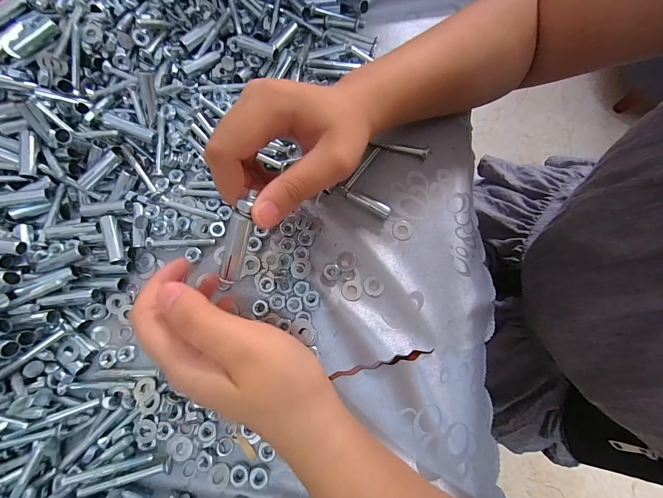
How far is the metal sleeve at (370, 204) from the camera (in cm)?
25.5
